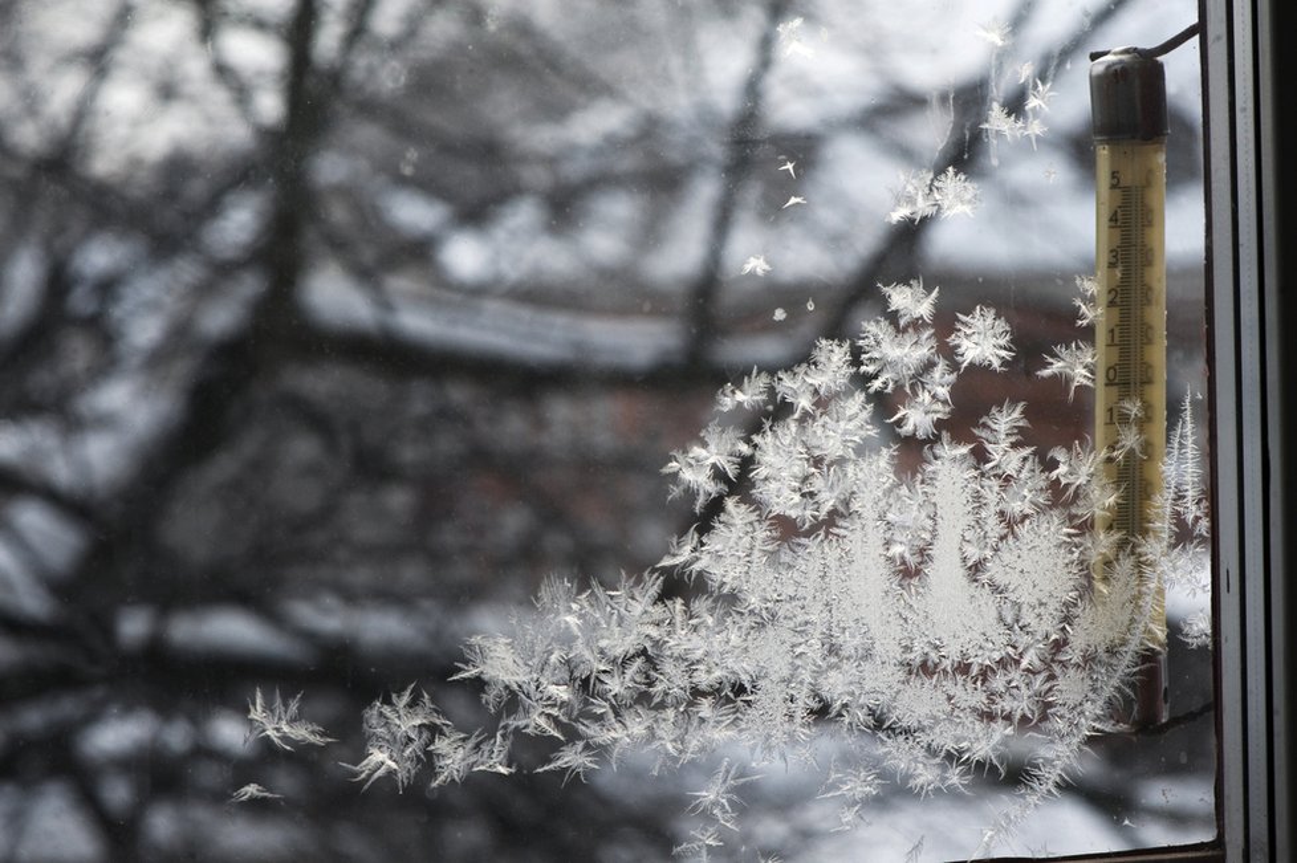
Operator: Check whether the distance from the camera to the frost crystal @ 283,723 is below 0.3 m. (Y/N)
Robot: N
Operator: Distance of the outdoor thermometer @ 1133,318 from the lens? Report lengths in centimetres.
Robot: 45.6 cm
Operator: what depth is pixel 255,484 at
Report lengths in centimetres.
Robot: 41.7 cm
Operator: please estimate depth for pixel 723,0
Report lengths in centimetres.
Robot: 43.4 cm
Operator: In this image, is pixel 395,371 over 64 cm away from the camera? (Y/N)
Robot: N
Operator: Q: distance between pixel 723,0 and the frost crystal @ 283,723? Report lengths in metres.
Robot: 0.232 m
